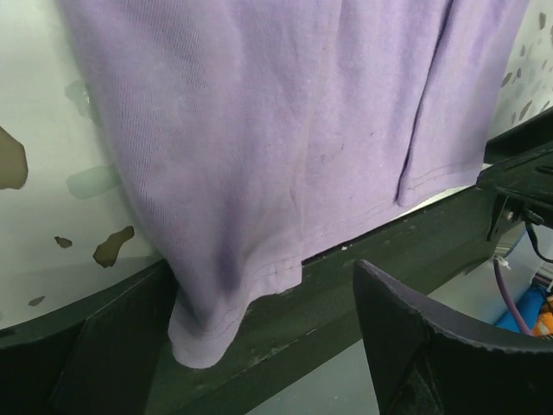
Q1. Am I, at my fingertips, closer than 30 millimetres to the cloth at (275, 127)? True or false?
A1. False

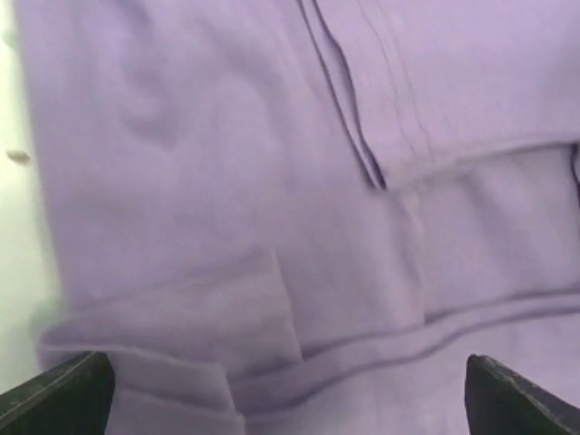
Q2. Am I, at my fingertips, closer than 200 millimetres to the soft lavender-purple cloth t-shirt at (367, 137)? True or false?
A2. True

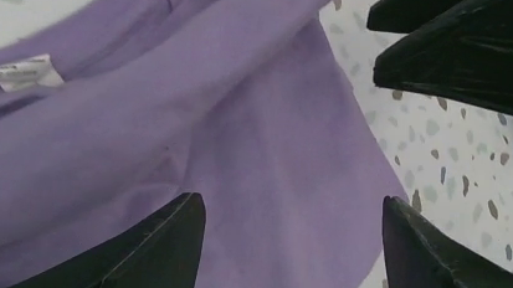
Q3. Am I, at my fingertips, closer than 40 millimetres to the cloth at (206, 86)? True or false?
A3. False

